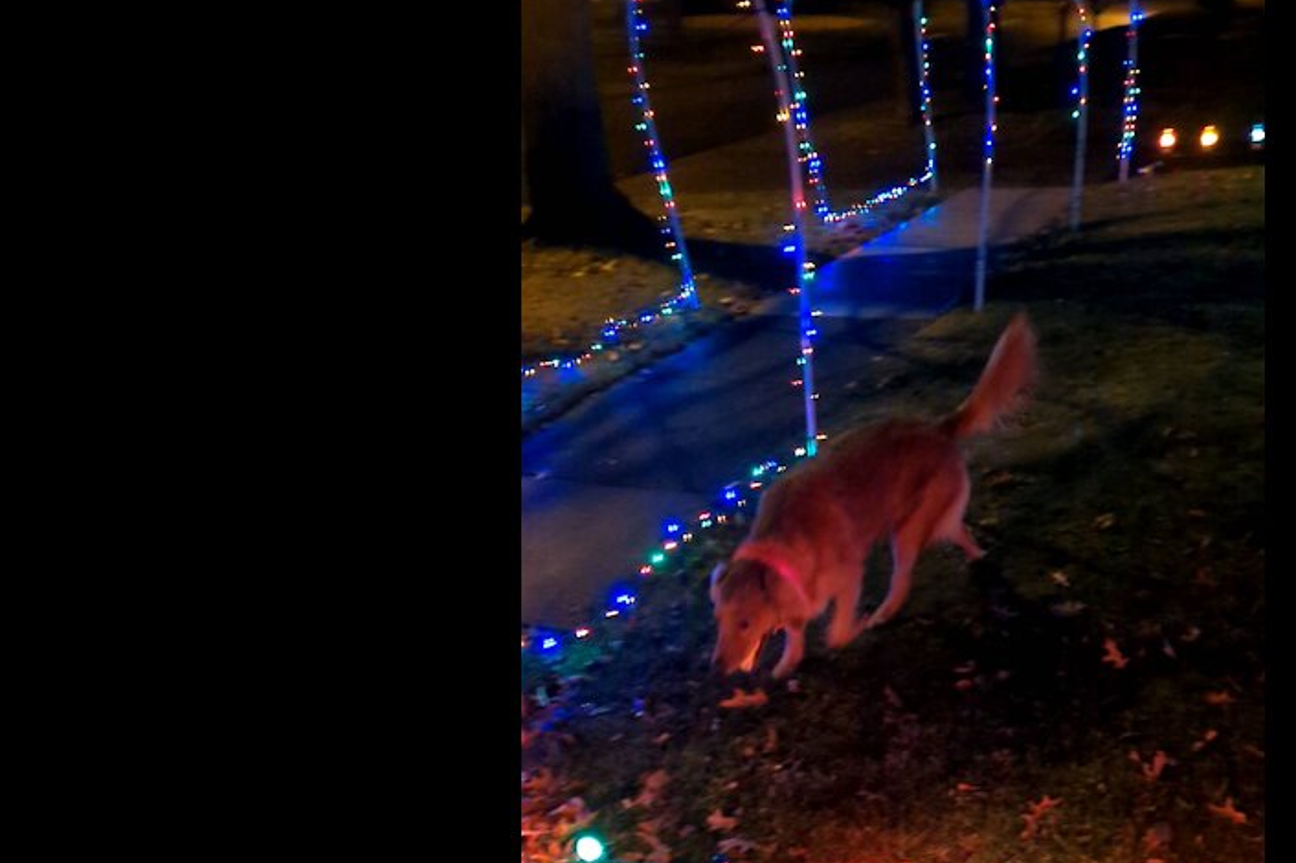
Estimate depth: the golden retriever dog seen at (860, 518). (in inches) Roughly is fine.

Estimated at 174 inches.

